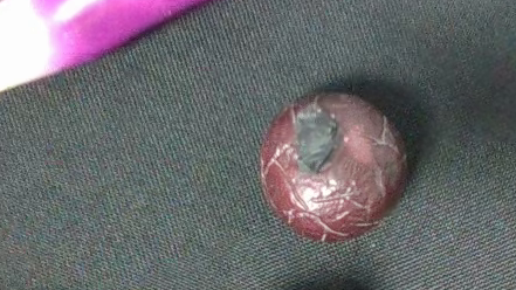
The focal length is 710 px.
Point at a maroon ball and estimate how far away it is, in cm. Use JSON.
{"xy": [332, 151], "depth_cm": 25.1}
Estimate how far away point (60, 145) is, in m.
0.302
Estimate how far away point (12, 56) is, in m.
0.271
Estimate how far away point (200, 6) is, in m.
0.308
